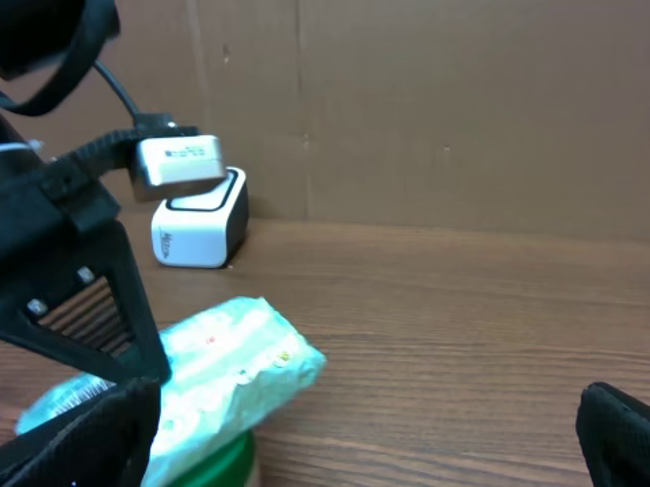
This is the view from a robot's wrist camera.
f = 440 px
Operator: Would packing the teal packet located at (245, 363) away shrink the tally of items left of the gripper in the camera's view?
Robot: yes
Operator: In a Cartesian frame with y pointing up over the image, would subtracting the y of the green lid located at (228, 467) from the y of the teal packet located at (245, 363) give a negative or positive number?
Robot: positive
